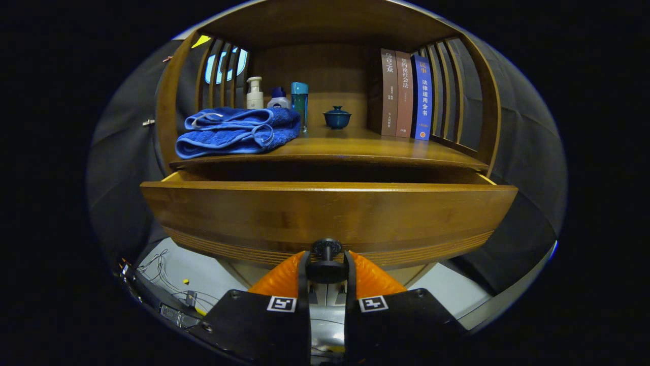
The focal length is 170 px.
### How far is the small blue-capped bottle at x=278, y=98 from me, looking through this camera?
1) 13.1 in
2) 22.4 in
1

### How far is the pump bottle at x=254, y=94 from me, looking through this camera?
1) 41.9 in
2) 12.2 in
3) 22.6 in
2

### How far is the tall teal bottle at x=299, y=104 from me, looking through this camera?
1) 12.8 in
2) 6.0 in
1

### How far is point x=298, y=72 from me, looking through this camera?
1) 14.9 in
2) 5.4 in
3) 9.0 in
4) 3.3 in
1

